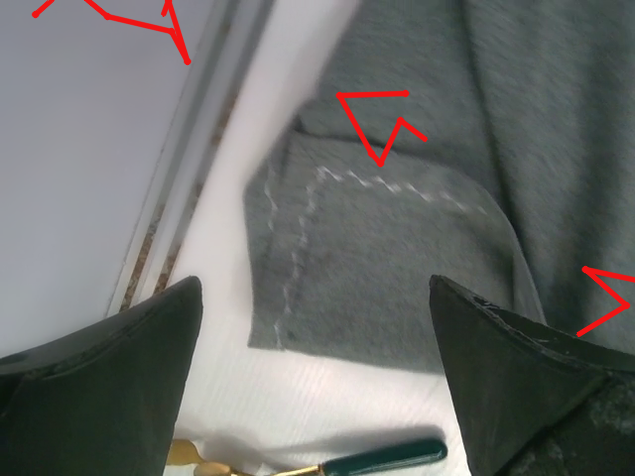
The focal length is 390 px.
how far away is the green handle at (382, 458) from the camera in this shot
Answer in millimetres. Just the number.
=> 258
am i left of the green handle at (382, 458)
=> yes
